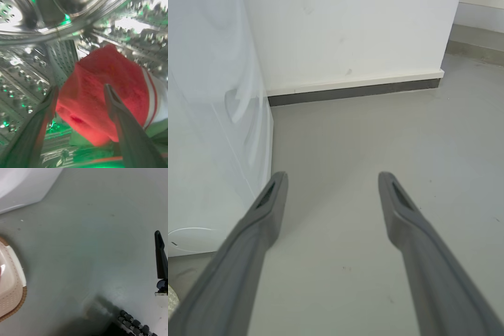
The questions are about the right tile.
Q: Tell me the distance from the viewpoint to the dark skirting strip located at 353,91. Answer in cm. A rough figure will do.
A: 94 cm
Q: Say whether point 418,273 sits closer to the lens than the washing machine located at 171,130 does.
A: Yes
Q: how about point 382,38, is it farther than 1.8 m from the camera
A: No
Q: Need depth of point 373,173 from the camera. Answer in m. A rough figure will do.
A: 0.68 m
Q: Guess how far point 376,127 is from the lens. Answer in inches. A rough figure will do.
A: 33 in
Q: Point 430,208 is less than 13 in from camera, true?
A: No
